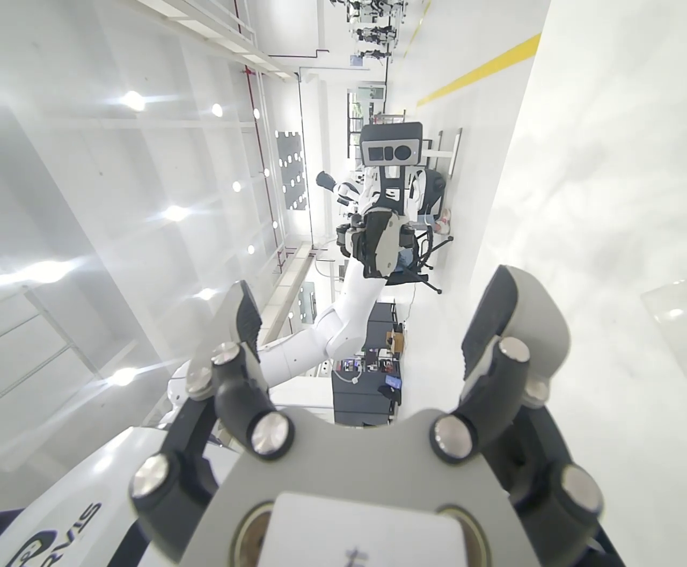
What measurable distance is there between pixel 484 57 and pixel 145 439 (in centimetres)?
289.7

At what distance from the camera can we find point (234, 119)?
18.176 feet

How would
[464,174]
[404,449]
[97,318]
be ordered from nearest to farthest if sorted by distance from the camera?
1. [404,449]
2. [464,174]
3. [97,318]

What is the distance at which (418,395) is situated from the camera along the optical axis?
11.529 ft

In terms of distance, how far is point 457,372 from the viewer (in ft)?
7.35

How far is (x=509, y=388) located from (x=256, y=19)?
8537 millimetres

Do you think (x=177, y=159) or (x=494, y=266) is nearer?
(x=494, y=266)

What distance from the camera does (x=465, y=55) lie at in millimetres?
2398

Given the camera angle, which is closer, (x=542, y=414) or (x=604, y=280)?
(x=542, y=414)

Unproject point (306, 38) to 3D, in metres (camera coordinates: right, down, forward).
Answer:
(-1.418, -5.515, 5.836)

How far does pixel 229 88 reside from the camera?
17.715 feet

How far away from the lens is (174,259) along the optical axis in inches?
169.31

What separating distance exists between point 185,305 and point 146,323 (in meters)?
0.69

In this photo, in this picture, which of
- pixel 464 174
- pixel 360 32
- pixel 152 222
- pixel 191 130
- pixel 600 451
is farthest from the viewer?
pixel 360 32

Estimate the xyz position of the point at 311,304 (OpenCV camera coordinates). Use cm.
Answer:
(-154.1, 113.2, 693.5)

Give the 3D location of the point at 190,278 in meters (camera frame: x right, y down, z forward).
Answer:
(-3.356, 0.258, 4.611)

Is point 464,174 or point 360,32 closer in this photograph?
point 464,174

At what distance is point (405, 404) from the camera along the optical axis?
4304mm

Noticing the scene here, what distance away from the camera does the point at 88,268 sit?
3246 mm

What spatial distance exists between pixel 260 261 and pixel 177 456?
7.13 m

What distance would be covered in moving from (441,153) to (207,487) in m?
2.98

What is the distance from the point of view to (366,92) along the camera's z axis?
20.688 ft

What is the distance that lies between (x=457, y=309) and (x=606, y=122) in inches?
90.11
